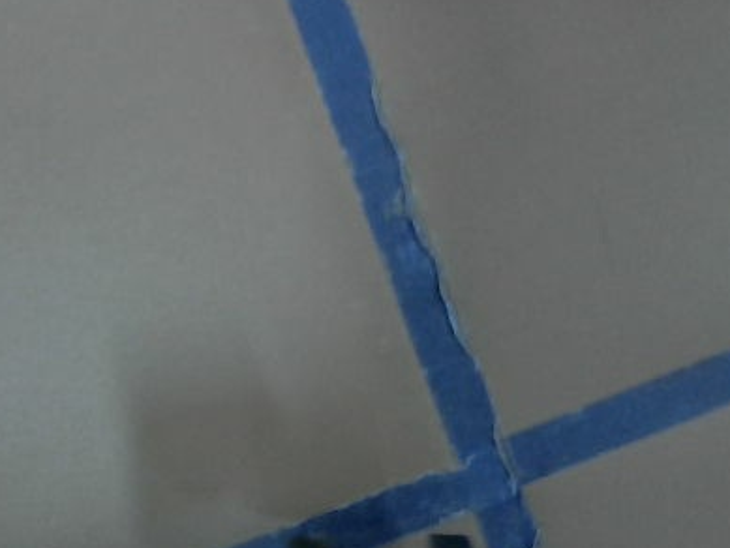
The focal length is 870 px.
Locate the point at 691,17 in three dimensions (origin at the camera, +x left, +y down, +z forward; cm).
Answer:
(-5.9, -4.6, 16.1)

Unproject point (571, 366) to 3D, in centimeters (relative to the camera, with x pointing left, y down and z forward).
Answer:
(-3.8, 1.7, 16.4)

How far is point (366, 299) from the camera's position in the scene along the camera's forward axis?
6.23 inches

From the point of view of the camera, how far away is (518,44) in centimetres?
15.8

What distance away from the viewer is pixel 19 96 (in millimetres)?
148

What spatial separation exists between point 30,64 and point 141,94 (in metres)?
0.020

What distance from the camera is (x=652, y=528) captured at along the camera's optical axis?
0.554 ft

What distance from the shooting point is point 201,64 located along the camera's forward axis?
151 mm

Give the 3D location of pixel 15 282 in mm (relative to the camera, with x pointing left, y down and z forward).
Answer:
(62, 1, 150)

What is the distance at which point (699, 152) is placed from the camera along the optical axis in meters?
0.163

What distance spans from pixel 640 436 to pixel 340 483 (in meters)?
0.057

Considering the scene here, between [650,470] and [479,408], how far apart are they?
1.39 inches

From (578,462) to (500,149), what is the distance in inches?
2.38

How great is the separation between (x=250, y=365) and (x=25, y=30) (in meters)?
0.070

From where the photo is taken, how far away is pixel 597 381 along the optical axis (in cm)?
16.5

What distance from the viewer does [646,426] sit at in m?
0.167

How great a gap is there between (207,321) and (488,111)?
6.3 cm

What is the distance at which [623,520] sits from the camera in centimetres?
16.8
